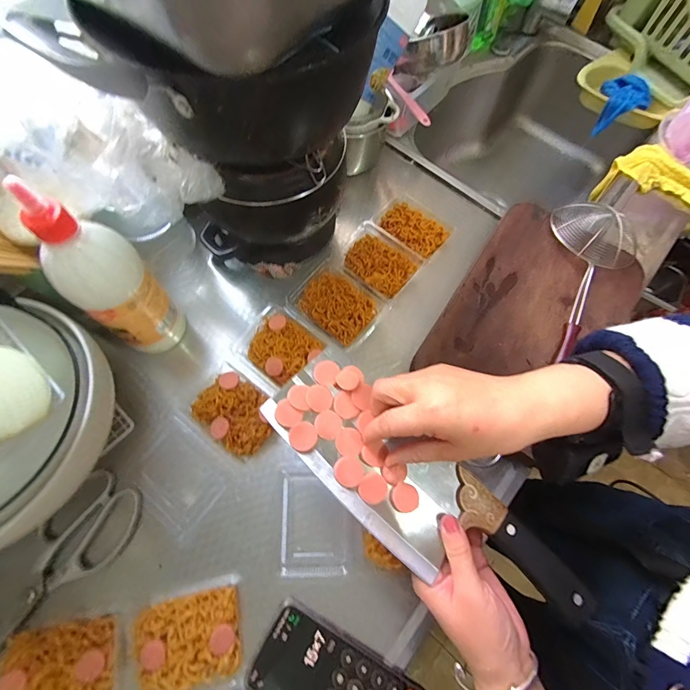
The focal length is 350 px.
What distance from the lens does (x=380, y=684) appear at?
33.5cm

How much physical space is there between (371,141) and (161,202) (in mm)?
369

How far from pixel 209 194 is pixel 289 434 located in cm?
24.7

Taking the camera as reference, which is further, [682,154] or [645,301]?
[645,301]

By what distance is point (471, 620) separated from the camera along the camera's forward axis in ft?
0.790

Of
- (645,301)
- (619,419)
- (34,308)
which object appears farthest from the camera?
(645,301)

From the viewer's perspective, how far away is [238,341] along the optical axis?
2.274 ft

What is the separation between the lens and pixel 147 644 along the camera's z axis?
1.082ft

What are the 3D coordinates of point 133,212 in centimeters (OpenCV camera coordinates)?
(-22.0, -13.8, 36.8)

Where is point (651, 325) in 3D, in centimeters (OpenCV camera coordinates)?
(24.8, -1.6, 28.5)

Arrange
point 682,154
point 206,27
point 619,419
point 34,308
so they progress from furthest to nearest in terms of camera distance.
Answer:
point 682,154 → point 34,308 → point 619,419 → point 206,27

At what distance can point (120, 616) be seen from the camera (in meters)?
0.344

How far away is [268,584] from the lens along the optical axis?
37.2 centimetres

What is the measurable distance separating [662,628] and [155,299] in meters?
0.526

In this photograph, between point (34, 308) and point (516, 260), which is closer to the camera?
point (34, 308)

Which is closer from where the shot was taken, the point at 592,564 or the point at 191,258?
the point at 592,564

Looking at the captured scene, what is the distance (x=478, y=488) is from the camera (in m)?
0.288

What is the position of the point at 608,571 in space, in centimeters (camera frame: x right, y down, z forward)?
(27.4, 23.5, 36.8)

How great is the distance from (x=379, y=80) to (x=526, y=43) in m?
0.514

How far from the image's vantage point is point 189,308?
21.38 inches

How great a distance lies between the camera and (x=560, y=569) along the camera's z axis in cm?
27.6

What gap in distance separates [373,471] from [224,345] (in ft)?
1.620

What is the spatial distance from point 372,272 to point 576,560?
425mm
